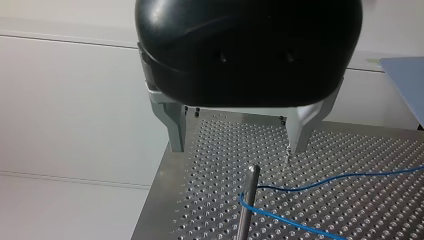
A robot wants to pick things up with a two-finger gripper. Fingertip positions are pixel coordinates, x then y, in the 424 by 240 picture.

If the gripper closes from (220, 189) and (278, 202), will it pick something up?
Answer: Yes

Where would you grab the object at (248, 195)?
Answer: [[230, 192], [265, 203]]

